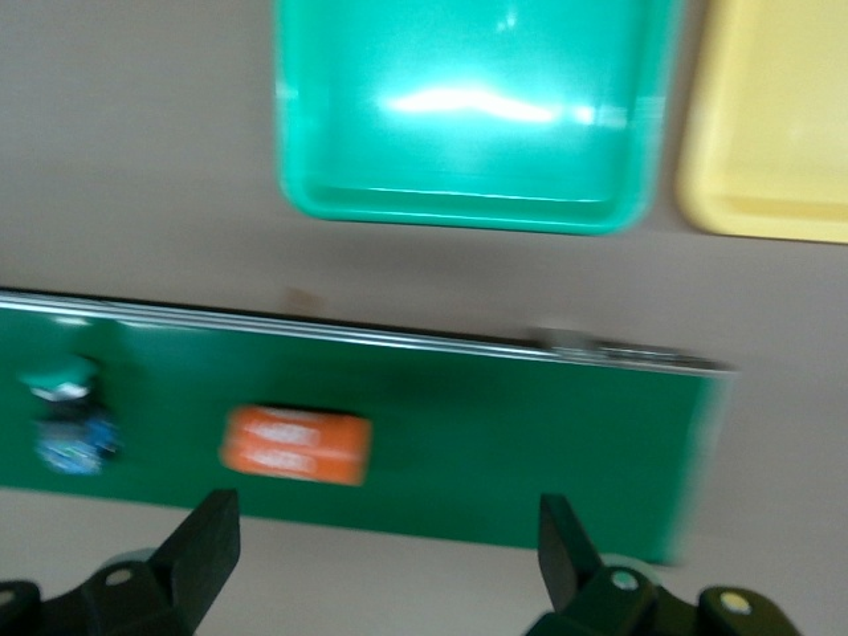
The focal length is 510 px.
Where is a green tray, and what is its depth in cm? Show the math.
Position in the image: (472, 113)
Endpoints: (278, 117), (663, 117)
Size in the image = 663 - 278 = 385 px
True size ~ 26.5 cm
Depth = focal length * true size / size in the image = 510 * 26.5 / 385 = 35.1 cm
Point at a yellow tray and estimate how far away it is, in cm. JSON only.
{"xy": [763, 162], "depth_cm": 35.8}
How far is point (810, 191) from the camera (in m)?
0.36
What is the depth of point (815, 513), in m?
0.43
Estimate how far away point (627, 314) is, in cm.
39.3
